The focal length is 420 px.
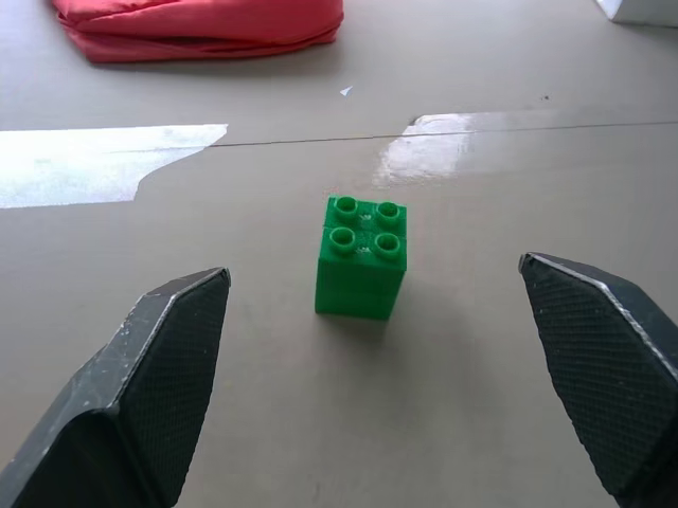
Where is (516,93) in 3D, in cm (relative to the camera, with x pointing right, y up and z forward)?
(12.0, 10.9, 28.1)

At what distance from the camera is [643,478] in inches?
2.41

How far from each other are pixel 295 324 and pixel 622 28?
1.326 feet

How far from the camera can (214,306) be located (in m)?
0.090

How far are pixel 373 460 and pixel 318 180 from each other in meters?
0.134

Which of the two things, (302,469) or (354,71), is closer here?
(302,469)

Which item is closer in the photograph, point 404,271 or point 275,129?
point 404,271

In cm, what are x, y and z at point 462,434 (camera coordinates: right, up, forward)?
(4.0, -5.8, 13.5)

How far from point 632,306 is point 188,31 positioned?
27.9 cm

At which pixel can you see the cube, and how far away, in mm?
(360,264), 139 mm

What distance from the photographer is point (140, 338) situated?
65 mm

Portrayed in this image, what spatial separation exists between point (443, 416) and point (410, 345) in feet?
0.093

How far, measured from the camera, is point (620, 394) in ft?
0.218

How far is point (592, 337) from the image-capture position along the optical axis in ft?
0.241

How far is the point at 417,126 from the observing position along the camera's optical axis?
0.819 feet

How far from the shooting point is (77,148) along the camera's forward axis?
218mm

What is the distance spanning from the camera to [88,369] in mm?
61

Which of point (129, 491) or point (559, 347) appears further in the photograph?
point (559, 347)
